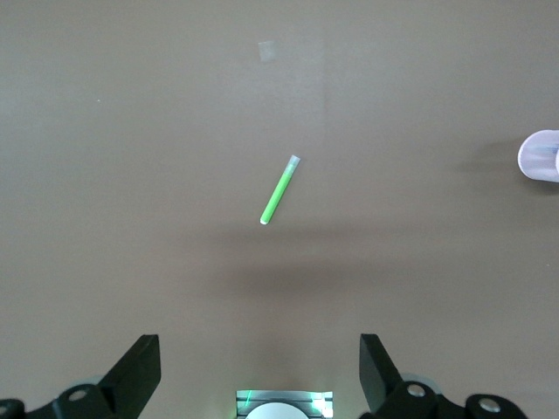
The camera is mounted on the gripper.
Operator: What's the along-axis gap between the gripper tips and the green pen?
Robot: 43.5 cm
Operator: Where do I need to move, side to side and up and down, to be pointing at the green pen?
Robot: Right by 0.6 cm, up by 6.5 cm
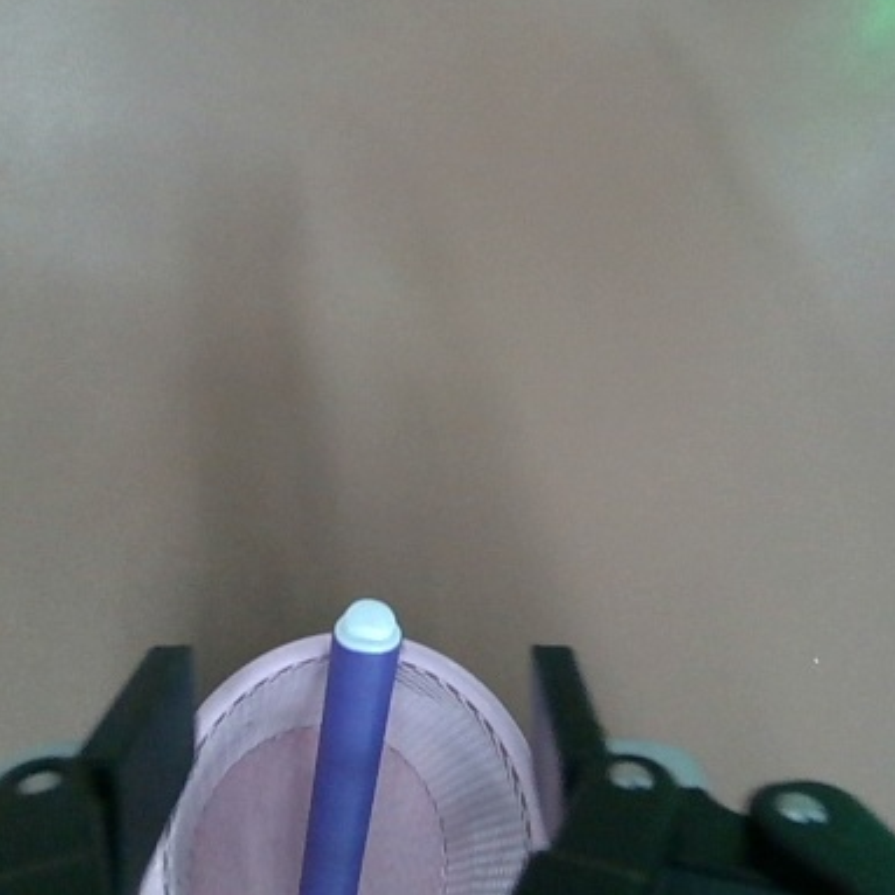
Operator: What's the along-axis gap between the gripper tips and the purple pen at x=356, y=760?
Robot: 4.2 cm
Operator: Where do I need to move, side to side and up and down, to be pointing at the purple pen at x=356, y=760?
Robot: Left by 0.4 cm, down by 3.8 cm
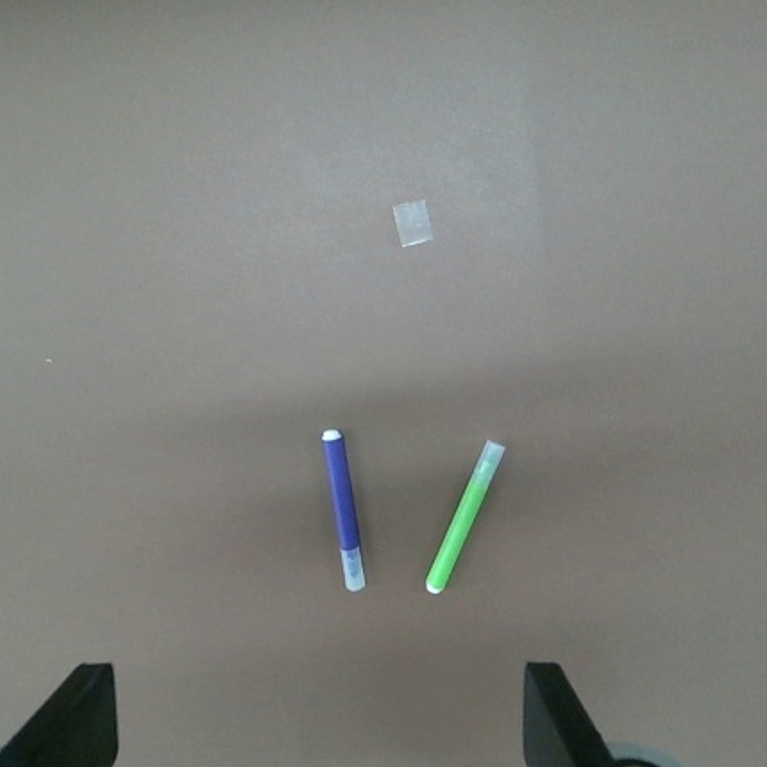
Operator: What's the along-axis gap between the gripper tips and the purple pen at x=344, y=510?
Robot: 38.6 cm
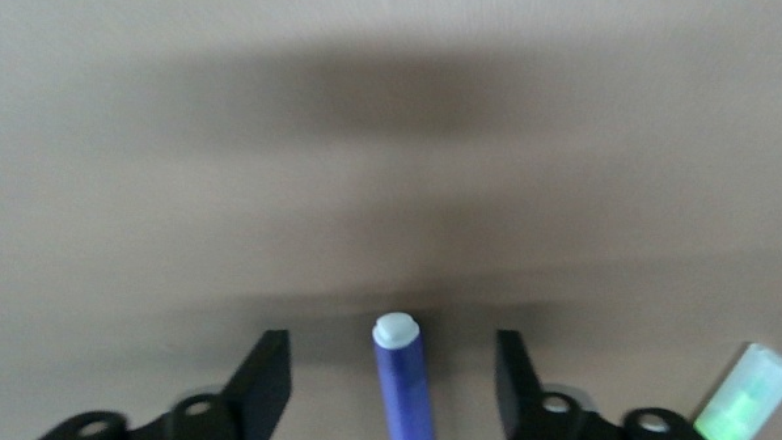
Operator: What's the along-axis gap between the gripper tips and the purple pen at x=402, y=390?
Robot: 0.6 cm
